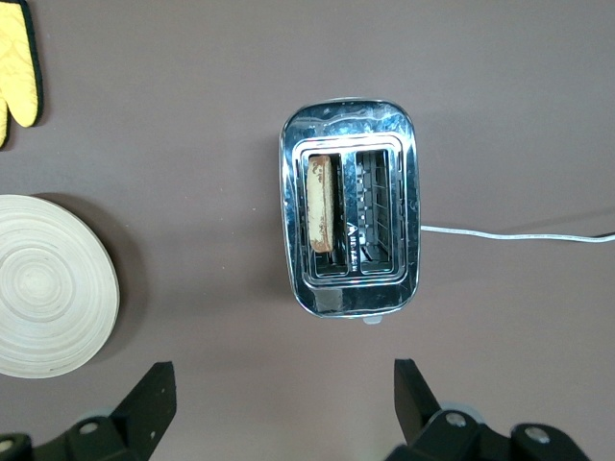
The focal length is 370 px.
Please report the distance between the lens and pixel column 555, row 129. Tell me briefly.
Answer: Maybe 22.5 inches.
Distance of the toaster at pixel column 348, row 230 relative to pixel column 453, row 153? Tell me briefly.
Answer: Somewhere around 10.7 inches.
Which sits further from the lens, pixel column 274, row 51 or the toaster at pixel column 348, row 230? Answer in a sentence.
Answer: Pixel column 274, row 51 is further away.
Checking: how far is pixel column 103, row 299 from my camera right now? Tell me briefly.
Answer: About 23.3 inches from the camera.
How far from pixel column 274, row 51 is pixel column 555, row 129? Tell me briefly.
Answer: About 17.8 inches.
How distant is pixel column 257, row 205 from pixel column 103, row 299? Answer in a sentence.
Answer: That's roughly 11.4 inches.
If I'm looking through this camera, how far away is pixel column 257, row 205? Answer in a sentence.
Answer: It's roughly 23.5 inches from the lens.
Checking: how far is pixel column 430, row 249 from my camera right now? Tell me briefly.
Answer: About 23.8 inches.
